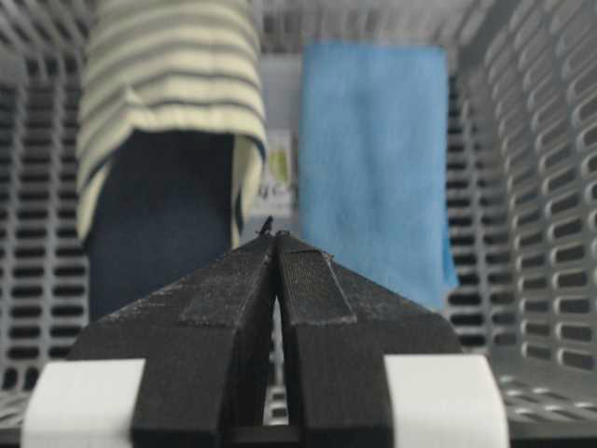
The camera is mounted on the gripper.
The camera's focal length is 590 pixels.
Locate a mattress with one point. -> Not in view.
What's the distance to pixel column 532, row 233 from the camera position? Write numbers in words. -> Sixteen inches.
